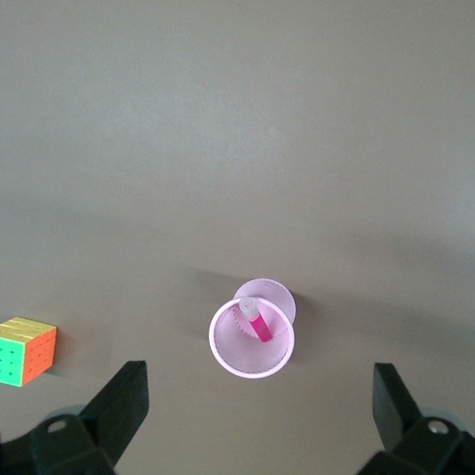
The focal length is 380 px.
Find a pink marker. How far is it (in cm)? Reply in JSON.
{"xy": [254, 322], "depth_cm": 40.9}
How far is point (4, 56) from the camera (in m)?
0.472
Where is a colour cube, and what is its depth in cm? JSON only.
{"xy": [17, 350], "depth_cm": 46.6}
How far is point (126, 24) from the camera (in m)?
0.455
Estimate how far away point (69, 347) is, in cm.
52.4
